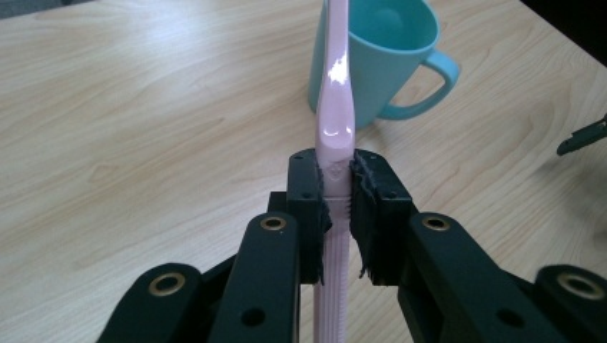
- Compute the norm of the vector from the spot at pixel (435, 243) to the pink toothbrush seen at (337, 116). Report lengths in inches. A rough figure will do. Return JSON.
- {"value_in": 2}
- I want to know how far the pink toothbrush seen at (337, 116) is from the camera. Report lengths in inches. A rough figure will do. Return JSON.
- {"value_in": 4}
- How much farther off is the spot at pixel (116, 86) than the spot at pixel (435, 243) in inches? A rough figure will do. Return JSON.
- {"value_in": 8}
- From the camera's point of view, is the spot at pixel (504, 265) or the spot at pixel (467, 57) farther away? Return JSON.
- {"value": "spot at pixel (467, 57)"}
